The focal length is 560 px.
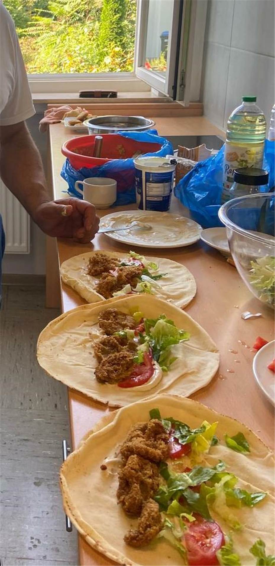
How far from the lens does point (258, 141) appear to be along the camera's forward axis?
4.68 ft

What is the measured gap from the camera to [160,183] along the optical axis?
1547 mm

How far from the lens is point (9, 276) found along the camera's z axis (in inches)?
123

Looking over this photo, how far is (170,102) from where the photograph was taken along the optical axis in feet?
8.96

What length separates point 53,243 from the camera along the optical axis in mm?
2738

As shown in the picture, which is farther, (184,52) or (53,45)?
(53,45)

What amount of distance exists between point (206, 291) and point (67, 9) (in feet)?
7.60

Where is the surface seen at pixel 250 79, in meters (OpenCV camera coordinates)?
(0.41, -0.74, 2.02)

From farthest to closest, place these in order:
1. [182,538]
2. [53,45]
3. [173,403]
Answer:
[53,45] → [173,403] → [182,538]

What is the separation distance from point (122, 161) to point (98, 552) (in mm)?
1226

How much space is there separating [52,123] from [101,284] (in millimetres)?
1473

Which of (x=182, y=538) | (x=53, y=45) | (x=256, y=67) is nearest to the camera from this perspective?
(x=182, y=538)

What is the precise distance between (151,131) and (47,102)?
0.94 metres

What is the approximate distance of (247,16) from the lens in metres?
2.02

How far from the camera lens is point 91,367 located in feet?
3.07

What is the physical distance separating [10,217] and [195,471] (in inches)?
94.6

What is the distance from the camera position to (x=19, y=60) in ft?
5.68

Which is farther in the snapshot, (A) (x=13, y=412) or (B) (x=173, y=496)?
(A) (x=13, y=412)

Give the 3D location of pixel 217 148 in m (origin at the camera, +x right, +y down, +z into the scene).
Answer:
(0.32, -0.54, 2.21)

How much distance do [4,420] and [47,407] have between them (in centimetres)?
17

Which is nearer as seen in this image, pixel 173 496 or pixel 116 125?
pixel 173 496

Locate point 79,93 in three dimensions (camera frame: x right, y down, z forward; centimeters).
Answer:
(-30, -98, 287)

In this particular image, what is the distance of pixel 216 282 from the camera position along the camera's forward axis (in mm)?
1246
